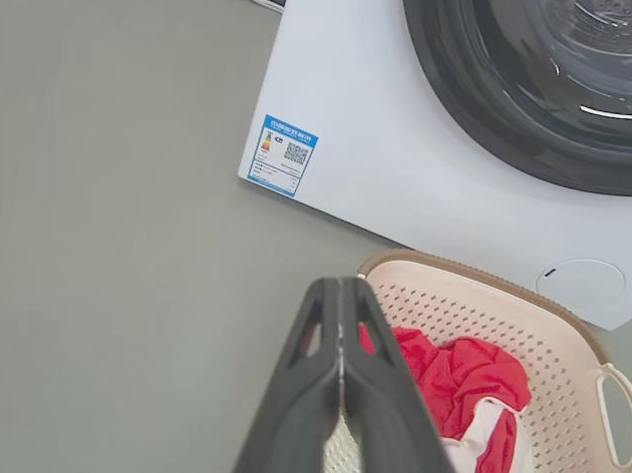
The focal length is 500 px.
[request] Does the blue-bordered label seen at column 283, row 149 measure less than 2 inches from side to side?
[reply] no
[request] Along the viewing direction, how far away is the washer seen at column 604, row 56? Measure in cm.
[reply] about 53.1 centimetres
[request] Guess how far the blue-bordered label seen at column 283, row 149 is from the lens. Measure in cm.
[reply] about 70.6 centimetres
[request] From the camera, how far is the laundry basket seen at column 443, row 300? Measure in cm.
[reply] about 60.6 centimetres
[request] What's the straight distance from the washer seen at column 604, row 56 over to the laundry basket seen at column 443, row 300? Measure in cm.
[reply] about 32.4 centimetres
